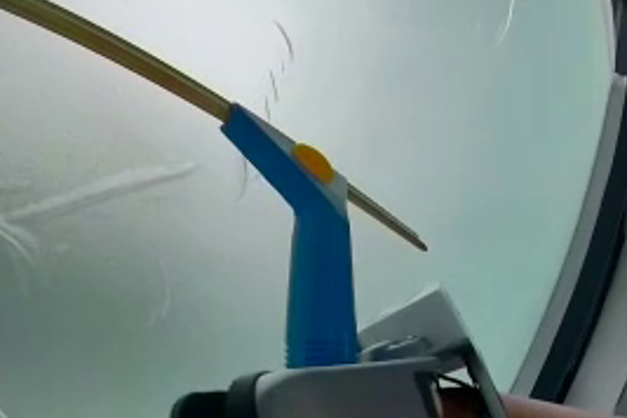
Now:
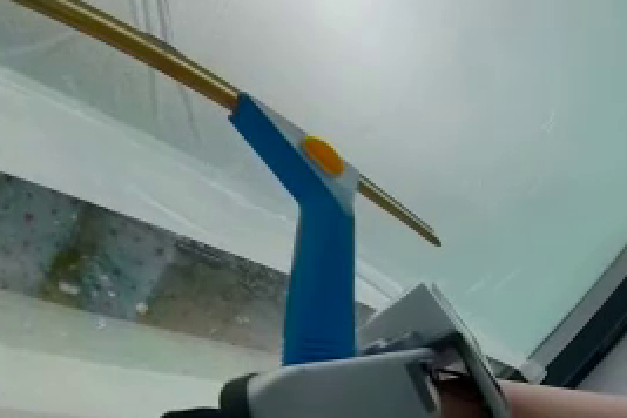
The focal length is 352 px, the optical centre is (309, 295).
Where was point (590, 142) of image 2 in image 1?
[476, 257]
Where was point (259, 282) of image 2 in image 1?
out of view
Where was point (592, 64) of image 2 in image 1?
[454, 203]
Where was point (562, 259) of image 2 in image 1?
[490, 345]
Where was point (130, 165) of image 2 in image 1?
out of view
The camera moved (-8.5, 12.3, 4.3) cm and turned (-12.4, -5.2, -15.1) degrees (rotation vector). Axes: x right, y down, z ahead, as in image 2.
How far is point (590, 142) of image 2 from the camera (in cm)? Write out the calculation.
In image 1: (476, 257)
Lens distortion: too large to triangulate
Estimated depth ≈ 36.8 cm
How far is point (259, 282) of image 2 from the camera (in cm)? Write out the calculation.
In image 1: out of view, so can't triangulate
Estimated depth ≈ 31.3 cm
